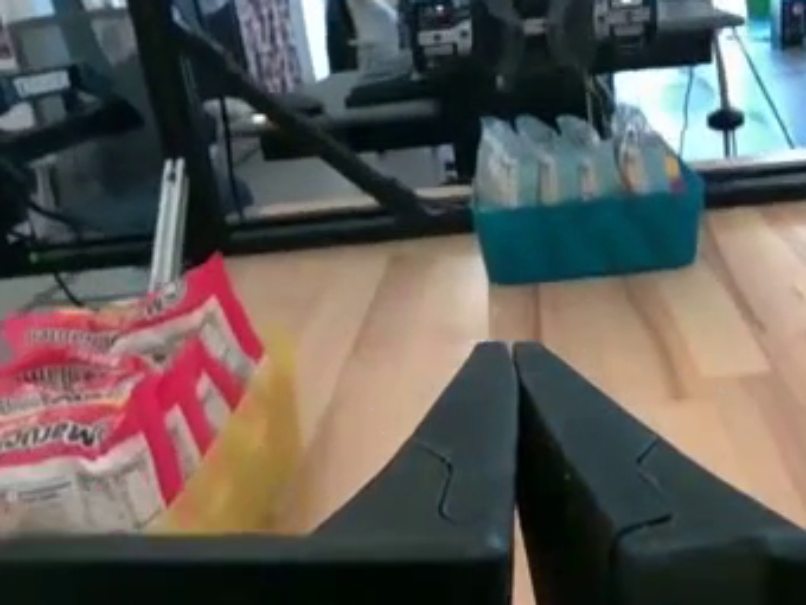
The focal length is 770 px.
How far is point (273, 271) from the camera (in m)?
0.735
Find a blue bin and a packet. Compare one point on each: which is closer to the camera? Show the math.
Blue bin: at (610, 236), depth ≈ 60.3 cm
Packet: at (58, 468), depth ≈ 27.7 cm
Depths: 27.7 < 60.3
Answer: packet
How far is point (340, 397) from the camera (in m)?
0.486
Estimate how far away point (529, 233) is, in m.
0.607
